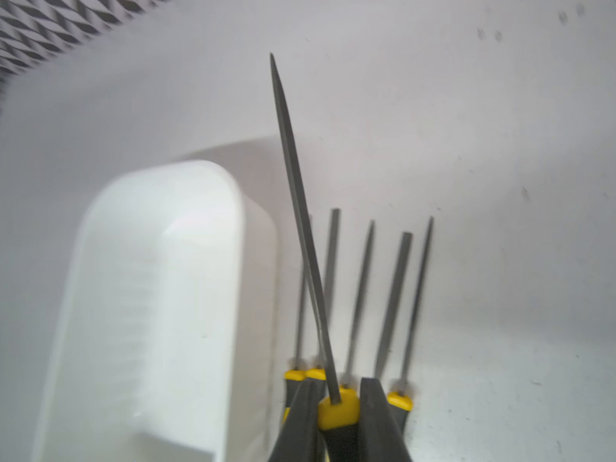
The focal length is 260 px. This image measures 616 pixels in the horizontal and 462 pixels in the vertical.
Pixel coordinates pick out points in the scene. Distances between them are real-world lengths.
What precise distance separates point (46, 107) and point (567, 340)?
676 mm

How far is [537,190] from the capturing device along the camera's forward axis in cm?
16.3

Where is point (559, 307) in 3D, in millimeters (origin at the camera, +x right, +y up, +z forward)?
(150, -42, 146)

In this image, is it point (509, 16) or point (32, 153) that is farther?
point (32, 153)

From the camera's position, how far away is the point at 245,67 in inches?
11.35

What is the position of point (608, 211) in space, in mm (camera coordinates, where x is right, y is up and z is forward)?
(181, 11, 147)

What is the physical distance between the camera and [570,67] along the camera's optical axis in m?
0.172

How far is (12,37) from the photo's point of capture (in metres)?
0.456

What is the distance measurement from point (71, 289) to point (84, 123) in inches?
10.96

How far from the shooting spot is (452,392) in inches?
6.14

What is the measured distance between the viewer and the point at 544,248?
0.155 meters

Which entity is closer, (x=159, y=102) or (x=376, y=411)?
(x=376, y=411)

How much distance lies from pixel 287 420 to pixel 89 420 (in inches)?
9.50

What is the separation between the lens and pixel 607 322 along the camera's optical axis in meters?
0.136

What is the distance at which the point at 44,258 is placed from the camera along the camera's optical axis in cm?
34.8
